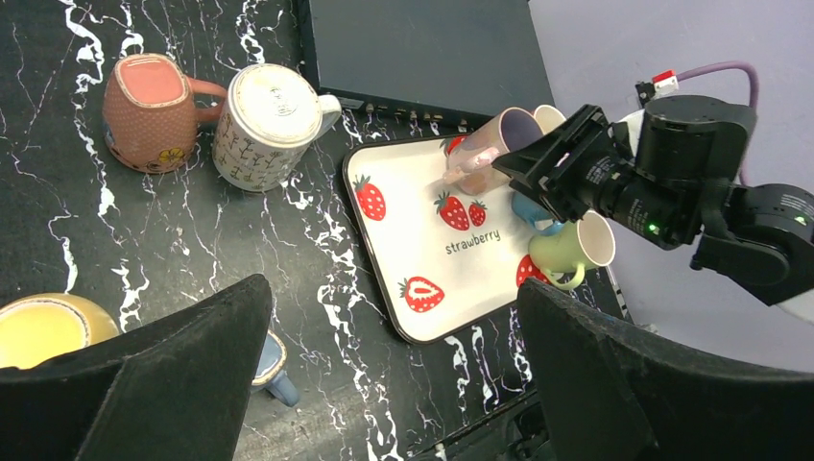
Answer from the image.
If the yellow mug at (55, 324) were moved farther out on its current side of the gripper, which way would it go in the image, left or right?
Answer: left
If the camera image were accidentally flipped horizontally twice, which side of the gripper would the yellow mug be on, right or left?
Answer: left
